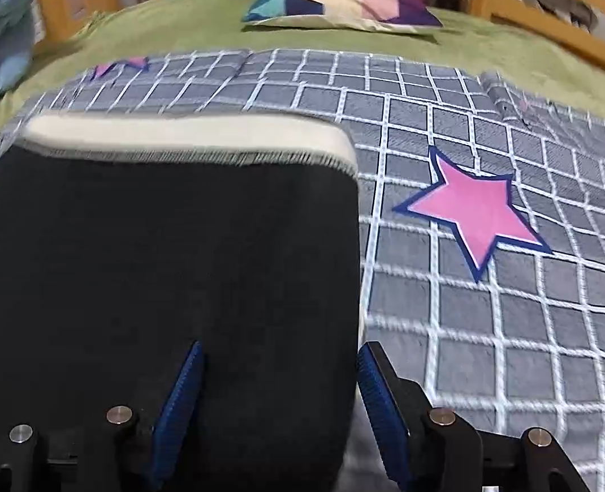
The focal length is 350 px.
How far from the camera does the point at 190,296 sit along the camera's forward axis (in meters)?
0.135

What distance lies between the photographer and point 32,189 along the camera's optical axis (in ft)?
0.581

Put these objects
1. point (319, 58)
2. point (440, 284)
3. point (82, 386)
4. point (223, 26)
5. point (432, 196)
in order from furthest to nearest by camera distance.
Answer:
point (223, 26)
point (319, 58)
point (432, 196)
point (440, 284)
point (82, 386)

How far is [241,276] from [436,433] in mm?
95

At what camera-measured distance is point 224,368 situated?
0.116 meters

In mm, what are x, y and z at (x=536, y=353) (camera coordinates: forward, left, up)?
(168, -142, -62)

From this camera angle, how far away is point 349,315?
0.425 feet

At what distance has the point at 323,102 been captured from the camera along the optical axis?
1.045ft

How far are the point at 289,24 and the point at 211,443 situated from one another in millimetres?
645

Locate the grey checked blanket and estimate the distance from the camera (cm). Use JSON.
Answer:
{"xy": [528, 326], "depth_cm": 18.0}

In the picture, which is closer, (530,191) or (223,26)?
(530,191)

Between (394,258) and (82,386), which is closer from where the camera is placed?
(82,386)

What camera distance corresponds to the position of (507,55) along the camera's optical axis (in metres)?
0.541

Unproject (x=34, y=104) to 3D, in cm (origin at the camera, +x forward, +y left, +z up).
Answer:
(36.8, 38.6, 21.4)

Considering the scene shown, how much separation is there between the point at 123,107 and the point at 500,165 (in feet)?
1.273

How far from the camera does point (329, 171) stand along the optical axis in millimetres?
171

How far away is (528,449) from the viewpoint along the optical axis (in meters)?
0.058

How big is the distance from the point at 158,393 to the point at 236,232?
8.4cm
